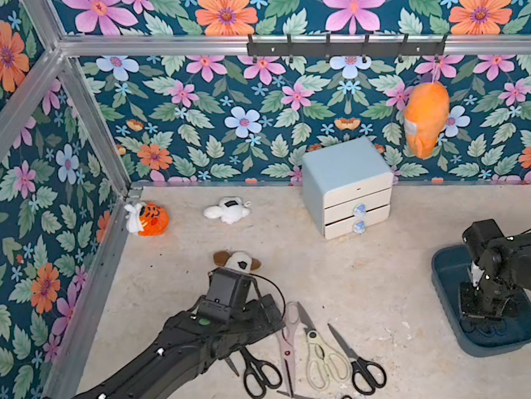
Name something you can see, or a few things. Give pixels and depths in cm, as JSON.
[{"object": "black handled scissors", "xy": [368, 377], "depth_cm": 90.2}, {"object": "cream kitchen scissors", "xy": [324, 361], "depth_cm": 91.6}, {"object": "orange white plush toy", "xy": [146, 219], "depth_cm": 108.4}, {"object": "black hook rail", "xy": [289, 49], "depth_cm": 93.6}, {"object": "orange plush toy hanging", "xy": [428, 111], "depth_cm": 98.3}, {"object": "all black scissors", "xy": [259, 375], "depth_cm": 90.2}]
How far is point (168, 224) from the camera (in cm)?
112.4
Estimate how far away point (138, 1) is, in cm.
89.7
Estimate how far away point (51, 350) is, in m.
0.973
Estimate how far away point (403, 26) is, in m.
0.945
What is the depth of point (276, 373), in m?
0.906
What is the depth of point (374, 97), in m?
1.078
